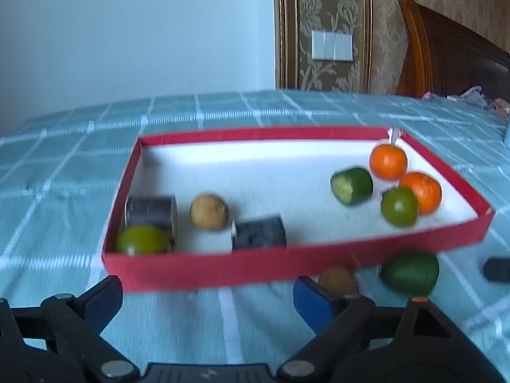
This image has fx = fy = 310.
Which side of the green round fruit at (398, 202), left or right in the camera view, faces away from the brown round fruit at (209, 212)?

right

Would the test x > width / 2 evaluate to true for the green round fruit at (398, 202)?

yes

